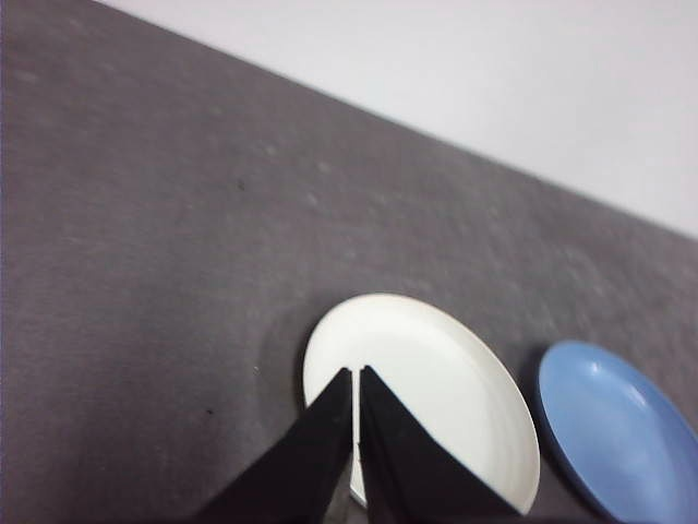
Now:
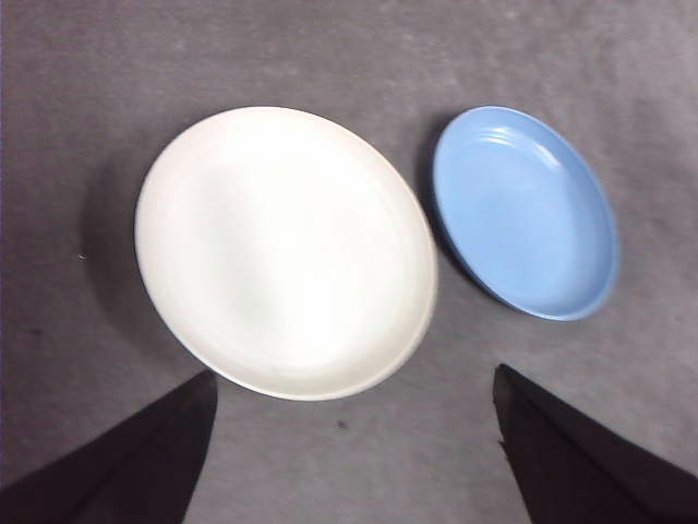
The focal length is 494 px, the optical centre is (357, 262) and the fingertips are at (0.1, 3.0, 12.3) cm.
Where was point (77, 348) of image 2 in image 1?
[234, 434]
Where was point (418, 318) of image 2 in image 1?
[523, 497]
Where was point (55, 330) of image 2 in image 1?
[222, 414]
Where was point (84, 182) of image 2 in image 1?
[271, 318]
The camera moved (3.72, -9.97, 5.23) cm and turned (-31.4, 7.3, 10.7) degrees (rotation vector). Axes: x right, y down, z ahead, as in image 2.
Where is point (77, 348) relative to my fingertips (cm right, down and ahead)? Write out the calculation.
Match in image 1: (234, 434)
Lens distortion: small
With the camera's turn undone = (234, 434) rotated by (31.4, -7.3, -10.7) degrees = (180, 183)
Disparity in y = 183 - 348 = -165 px
Pixels from centre = 183 - 262 = -79 px
Depth = (focal length · move down - pixels from centre · move ahead) / disparity = (494 · (-9.97) - (-79) · 5.23) / (-165) = (-4925.18 - (-413.17)) / (-165) = -4512.01 / (-165) = 27.3 cm
Right of the camera = (x - centre x) · depth / focal length = (77 - 357) · 27.3 / 494 = -15.5 cm
Down from the camera = (y - centre y) · depth / focal length = (348 - 262) · 27.3 / 494 = 4.8 cm
Offset = (right, down, depth) - fingertips = (-15.5, 4.8, 27.3) - (0.1, 3.0, 12.3) = (-15.6, 1.8, 15.0) cm
Would closing now pinch that exact spot? no
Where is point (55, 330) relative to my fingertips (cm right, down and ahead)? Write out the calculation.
Match in image 1: (222, 414)
Lens distortion: small
With the camera's turn undone = (222, 414) rotated by (31.4, -7.3, -10.7) degrees = (161, 167)
Disparity in y = 167 - 330 = -163 px
Pixels from centre = 167 - 262 = -95 px
Depth = (focal length · move down - pixels from centre · move ahead) / disparity = (494 · (-9.97) - (-95) · 5.23) / (-163) = (-4925.18 - (-496.85)) / (-163) = -4428.33 / (-163) = 27.2 cm
Right of the camera = (x - centre x) · depth / focal length = (55 - 357) · 27.2 / 494 = -16.6 cm
Down from the camera = (y - centre y) · depth / focal length = (330 - 262) · 27.2 / 494 = 3.7 cm
Offset = (right, down, depth) - fingertips = (-16.6, 3.7, 27.2) - (0.1, 3.0, 12.3) = (-16.7, 0.7, 14.9) cm
Would closing now pinch that exact spot? no
